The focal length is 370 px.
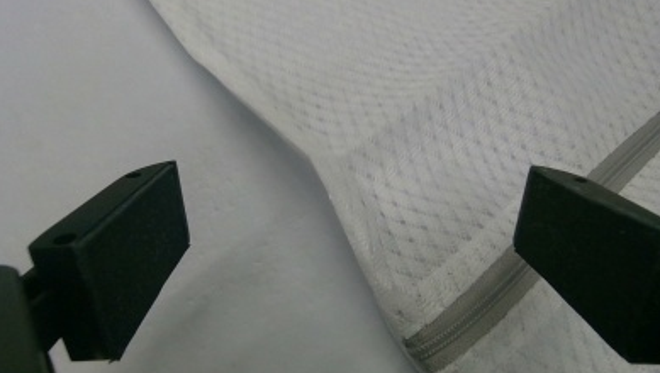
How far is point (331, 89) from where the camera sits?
15.4 cm

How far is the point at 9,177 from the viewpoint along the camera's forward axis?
13.3 cm

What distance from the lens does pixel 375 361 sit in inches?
4.43

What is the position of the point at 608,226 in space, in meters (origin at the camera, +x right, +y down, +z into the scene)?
(0.053, 0.008, 0.070)

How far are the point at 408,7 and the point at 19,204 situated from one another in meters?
0.182

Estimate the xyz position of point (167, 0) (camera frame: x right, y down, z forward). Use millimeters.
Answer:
(-80, -91, 179)

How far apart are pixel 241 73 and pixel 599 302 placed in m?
0.143

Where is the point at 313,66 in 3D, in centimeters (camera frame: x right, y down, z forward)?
(-0.7, -5.1, 15.8)

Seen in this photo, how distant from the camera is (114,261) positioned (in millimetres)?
68

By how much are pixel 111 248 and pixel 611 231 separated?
9.3cm

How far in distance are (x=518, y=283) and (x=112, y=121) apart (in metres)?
0.163

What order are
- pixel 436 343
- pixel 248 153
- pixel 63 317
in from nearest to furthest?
1. pixel 63 317
2. pixel 436 343
3. pixel 248 153

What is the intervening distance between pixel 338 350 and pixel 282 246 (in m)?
0.038

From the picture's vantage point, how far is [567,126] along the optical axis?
0.501 ft

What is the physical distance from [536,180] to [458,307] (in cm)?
5.2

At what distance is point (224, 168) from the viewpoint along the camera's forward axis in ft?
0.457

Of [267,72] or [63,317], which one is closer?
[63,317]

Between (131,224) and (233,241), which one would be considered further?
(233,241)

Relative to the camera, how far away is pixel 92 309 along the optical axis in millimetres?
62

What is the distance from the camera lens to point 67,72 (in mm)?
156

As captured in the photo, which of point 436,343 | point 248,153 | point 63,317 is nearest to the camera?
point 63,317

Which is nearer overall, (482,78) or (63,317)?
(63,317)

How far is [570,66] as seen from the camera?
6.61 inches
